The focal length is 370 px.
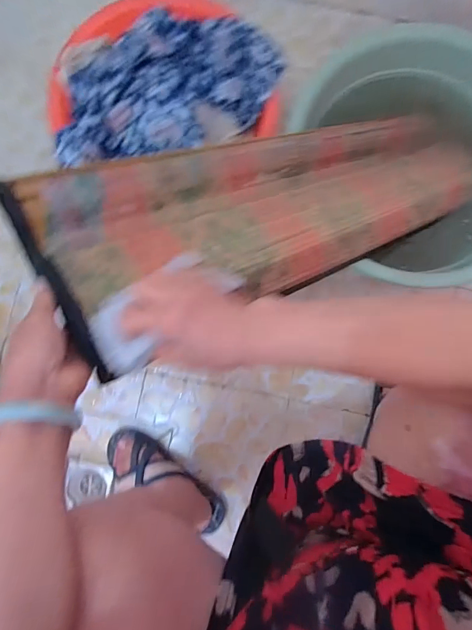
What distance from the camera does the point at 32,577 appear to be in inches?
9.31

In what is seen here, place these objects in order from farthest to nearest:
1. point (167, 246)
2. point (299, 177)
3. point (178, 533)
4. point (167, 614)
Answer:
1. point (299, 177)
2. point (167, 246)
3. point (178, 533)
4. point (167, 614)

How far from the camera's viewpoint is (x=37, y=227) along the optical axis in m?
0.41

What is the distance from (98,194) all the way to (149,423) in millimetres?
455

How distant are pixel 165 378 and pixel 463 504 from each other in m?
0.57

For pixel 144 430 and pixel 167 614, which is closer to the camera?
pixel 167 614

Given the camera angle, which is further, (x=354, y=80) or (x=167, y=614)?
(x=354, y=80)

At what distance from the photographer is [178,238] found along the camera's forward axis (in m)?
0.45

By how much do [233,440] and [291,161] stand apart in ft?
1.68

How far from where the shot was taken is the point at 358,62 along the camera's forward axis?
650 mm

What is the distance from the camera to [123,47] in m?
0.68

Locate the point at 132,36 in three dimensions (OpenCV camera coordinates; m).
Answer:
(-0.181, -0.489, 0.687)

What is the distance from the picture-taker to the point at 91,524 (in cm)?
28.1

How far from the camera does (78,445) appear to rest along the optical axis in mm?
718

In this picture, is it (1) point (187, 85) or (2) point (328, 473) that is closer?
(2) point (328, 473)

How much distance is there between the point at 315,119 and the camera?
66.2 centimetres

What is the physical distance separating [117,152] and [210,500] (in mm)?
668

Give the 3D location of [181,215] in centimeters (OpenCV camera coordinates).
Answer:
(-6.8, -12.6, 48.0)

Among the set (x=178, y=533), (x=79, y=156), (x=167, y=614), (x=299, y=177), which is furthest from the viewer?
(x=79, y=156)

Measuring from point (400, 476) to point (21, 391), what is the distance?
32.8 centimetres

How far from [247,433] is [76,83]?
69.4 cm

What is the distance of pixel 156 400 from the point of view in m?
0.74

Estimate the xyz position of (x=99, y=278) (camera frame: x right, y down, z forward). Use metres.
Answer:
(-0.141, -0.036, 0.391)
